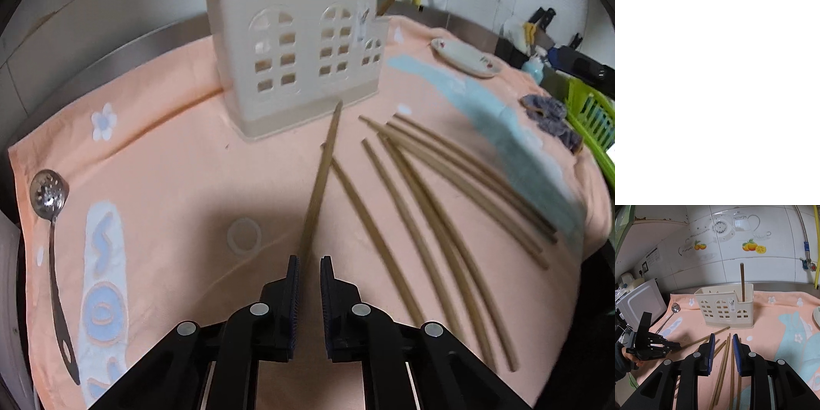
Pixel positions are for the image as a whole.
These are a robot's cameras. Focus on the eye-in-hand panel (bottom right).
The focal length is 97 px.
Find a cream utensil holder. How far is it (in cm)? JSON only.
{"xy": [723, 307], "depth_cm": 31.1}
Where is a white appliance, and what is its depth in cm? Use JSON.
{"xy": [642, 302], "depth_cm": 41.3}
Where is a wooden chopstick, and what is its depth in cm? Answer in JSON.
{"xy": [705, 338], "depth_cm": 33.5}
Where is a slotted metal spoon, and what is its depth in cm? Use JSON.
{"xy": [675, 307], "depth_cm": 54.7}
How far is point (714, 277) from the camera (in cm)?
45.9
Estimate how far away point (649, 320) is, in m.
0.190
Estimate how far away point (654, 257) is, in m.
0.467
